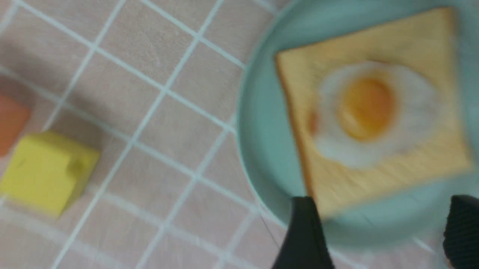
Q: Hey, how wide's the fried egg at pixel (378, 109), in mm? Format: JSON
A: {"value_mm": 83}
